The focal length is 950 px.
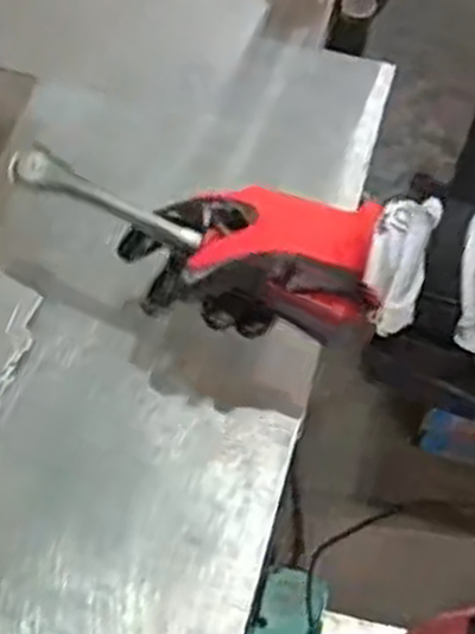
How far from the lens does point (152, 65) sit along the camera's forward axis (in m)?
0.737

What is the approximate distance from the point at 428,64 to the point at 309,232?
1498 millimetres

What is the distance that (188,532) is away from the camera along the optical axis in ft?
1.869

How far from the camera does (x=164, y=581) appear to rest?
553 mm

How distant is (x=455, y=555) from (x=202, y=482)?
1.095 metres

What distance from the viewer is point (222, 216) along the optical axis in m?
0.540

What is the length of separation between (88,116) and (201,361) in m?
0.233

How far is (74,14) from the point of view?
751 millimetres

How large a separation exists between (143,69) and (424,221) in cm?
32.9

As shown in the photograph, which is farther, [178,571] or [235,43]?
[235,43]

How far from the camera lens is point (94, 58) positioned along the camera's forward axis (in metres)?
0.741

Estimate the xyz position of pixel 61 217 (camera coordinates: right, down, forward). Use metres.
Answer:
(-0.120, -0.067, 0.639)

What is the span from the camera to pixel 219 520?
1.881 feet

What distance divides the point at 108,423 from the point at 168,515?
0.071m

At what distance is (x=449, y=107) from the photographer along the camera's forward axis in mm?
1983

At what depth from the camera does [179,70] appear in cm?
73.5

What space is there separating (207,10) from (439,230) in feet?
1.172

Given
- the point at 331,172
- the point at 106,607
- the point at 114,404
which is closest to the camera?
the point at 106,607

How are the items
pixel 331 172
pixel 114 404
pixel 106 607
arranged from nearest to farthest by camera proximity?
pixel 106 607
pixel 114 404
pixel 331 172

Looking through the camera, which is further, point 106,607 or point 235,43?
point 235,43

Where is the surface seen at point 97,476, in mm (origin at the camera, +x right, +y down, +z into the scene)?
(-88, 100, 585)

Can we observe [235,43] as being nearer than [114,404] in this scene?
No

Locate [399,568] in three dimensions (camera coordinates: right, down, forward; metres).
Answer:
(0.268, 0.418, 1.583)
